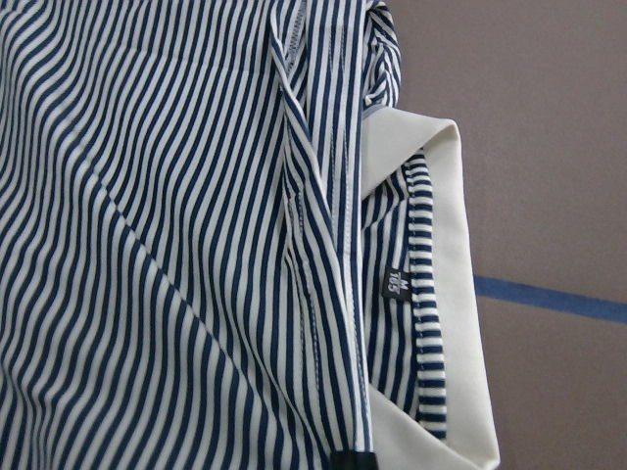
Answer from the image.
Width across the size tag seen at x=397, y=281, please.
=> 1.3 cm
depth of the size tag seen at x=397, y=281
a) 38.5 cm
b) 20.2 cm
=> b) 20.2 cm
